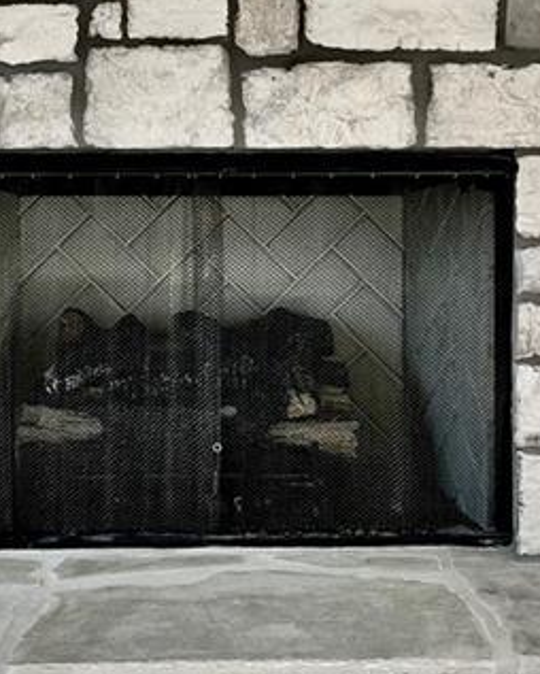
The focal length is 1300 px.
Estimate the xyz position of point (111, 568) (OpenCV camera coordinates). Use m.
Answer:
(-0.25, 0.36, 2.04)

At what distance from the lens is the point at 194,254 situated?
2.10 meters

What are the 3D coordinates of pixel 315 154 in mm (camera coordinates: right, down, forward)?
(72, -292, 2053)

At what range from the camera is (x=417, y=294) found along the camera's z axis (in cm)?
215

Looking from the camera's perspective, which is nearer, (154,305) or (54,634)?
(54,634)

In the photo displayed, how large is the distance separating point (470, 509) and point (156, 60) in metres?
0.90

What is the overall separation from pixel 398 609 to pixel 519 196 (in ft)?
2.16

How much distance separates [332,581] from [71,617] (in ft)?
1.32

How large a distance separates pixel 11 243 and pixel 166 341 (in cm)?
30

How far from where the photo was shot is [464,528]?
85.8 inches

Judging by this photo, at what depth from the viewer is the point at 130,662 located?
5.62ft

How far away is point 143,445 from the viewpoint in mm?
2143

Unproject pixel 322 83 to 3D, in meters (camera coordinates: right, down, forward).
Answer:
(0.08, -0.39, 1.99)

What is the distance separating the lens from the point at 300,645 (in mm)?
1763

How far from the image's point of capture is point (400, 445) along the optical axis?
2.18m

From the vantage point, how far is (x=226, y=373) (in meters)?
2.14

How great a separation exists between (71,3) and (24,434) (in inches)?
27.7

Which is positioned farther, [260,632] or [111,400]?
[111,400]

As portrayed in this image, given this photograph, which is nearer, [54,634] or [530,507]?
[54,634]

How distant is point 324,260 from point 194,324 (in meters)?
0.24

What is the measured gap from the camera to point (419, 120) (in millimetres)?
2014
